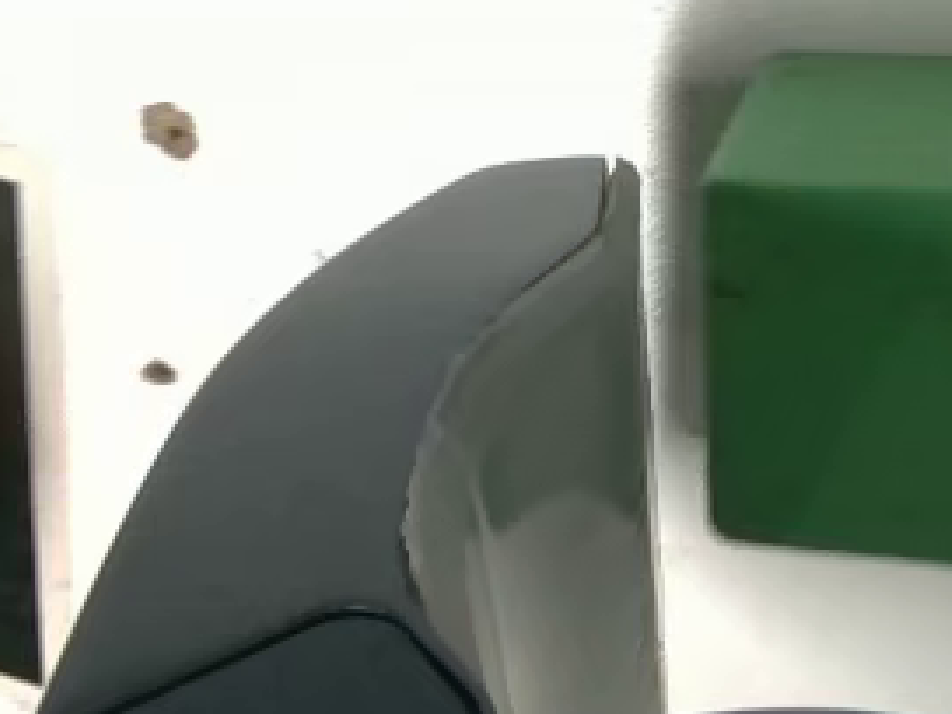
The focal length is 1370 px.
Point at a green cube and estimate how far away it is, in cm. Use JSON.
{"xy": [932, 229], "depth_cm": 11.8}
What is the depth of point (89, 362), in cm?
19.8
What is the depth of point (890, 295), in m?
0.12
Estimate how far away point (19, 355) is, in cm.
20.0
